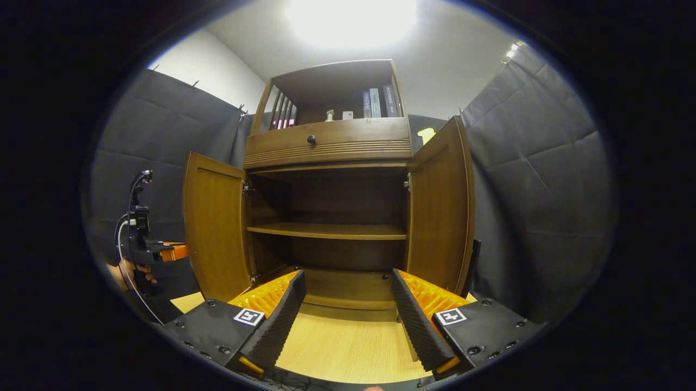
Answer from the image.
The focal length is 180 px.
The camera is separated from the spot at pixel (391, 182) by 77 cm.
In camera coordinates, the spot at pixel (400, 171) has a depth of 51 cm.
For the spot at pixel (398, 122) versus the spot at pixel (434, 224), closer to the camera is the spot at pixel (434, 224).
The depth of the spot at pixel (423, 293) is 10 cm.
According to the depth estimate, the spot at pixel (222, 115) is 101 cm from the camera.
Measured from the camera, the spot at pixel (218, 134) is 103 cm away.
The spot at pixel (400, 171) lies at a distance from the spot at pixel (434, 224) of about 28 cm.
